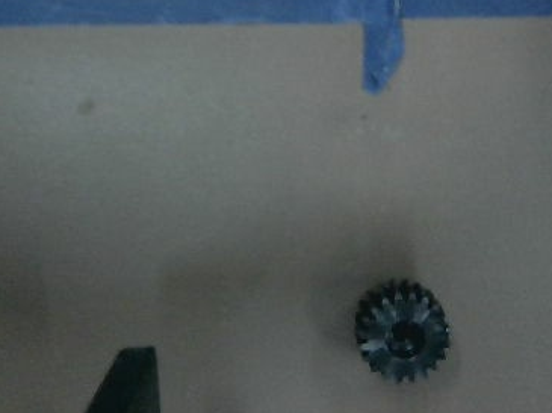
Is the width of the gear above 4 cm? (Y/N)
N.

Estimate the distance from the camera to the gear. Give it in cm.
16.5 cm.

